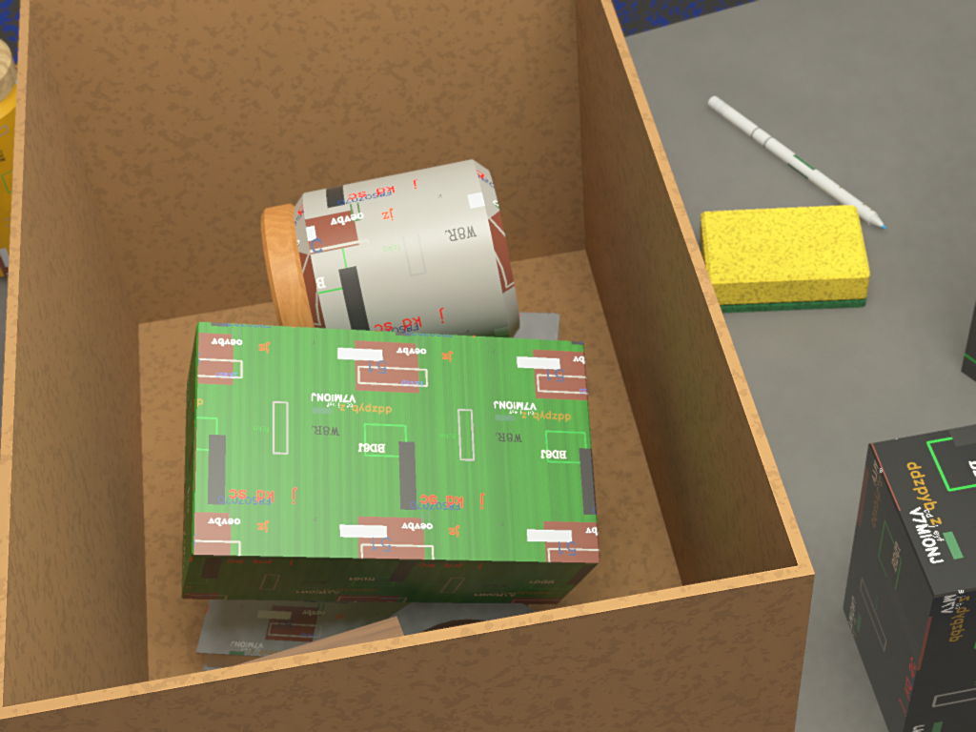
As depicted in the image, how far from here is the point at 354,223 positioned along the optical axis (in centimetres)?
71.6

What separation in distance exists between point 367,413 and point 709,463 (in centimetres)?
14.0

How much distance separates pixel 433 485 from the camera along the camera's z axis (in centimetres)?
67.7

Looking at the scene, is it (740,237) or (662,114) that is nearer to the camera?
(740,237)

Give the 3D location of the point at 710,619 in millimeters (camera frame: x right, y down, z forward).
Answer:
(71, 81, 535)

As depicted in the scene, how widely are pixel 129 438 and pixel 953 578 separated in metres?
0.407

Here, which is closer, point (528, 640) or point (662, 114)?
point (528, 640)

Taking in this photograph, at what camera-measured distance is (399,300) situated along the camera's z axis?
71.3cm

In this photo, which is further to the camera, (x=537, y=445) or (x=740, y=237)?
(x=740, y=237)

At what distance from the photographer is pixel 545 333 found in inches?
34.42

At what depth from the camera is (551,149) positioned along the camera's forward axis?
878mm

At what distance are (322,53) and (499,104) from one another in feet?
0.318

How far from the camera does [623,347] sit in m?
0.847

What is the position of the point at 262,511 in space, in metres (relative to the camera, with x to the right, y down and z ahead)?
(-0.089, 0.057, 0.657)

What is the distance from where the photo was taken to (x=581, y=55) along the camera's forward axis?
81.9 cm

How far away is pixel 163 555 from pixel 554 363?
23.5cm

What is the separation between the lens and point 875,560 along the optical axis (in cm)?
70.2

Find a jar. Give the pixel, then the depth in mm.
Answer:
[395, 255], 711 mm

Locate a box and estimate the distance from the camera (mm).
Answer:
(385,467), 676 mm
